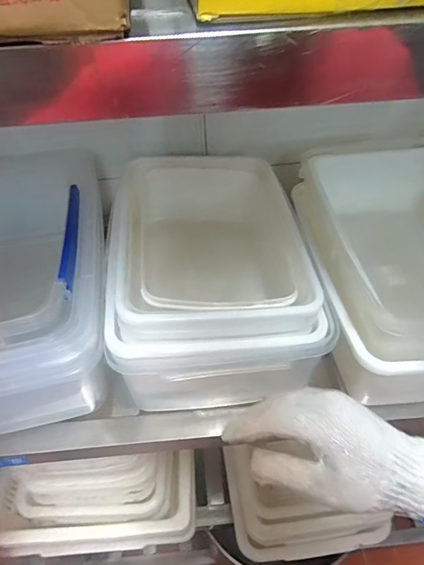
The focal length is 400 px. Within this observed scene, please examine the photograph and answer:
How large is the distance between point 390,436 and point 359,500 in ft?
0.191

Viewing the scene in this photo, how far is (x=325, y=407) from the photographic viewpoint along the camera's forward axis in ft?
1.073

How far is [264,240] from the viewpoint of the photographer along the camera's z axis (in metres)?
0.604

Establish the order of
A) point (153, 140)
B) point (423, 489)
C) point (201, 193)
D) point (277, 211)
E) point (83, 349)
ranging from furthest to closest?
point (153, 140), point (201, 193), point (277, 211), point (83, 349), point (423, 489)

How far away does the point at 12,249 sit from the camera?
740 mm

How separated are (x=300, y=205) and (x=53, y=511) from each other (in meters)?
0.677

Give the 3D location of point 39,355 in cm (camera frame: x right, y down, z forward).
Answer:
(-18.4, 7.8, 42.5)

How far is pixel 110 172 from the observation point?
80.0 cm

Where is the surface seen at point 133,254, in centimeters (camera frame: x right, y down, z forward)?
(-9.9, -3.5, 50.6)

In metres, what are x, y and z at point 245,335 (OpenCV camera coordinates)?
(0.038, 0.062, 0.462)

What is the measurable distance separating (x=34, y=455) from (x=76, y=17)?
0.526 m

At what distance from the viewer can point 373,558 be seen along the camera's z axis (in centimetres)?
124.5

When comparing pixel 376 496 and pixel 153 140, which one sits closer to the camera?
pixel 376 496

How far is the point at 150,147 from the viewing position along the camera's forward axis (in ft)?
2.595

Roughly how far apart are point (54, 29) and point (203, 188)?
0.475 m

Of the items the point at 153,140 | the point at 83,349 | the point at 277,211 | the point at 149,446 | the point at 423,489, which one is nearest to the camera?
the point at 423,489

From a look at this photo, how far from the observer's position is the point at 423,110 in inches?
30.03

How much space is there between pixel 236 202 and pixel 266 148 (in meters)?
0.228

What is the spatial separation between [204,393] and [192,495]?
295mm

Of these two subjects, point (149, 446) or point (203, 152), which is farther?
point (203, 152)

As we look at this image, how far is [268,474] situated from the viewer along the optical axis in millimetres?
324

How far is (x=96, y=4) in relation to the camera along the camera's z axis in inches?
6.78

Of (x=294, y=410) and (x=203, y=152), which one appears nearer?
(x=294, y=410)
